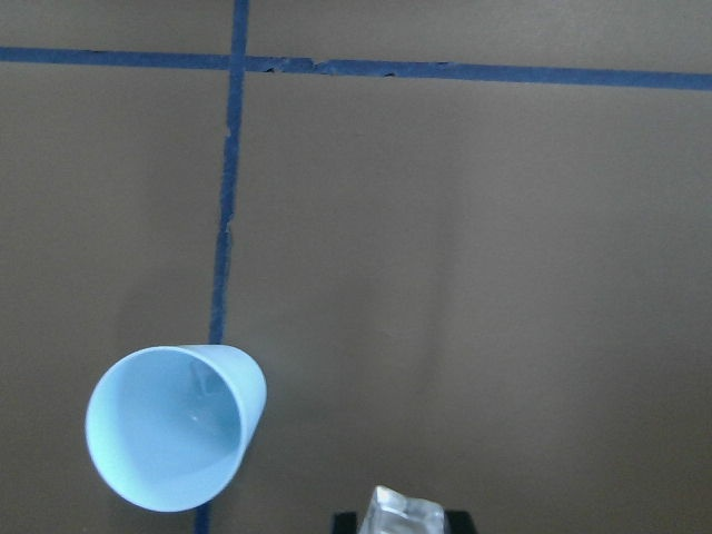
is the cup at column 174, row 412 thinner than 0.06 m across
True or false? false
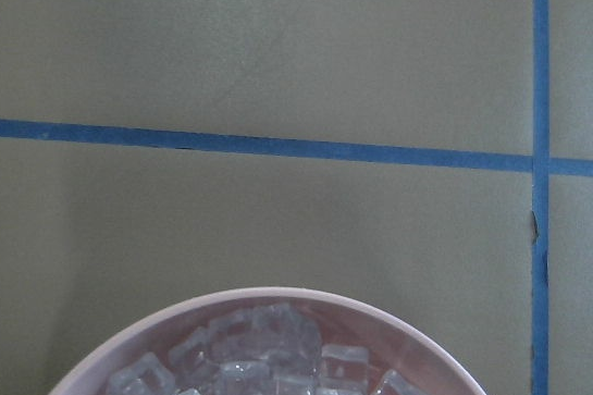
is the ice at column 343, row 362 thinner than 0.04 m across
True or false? true
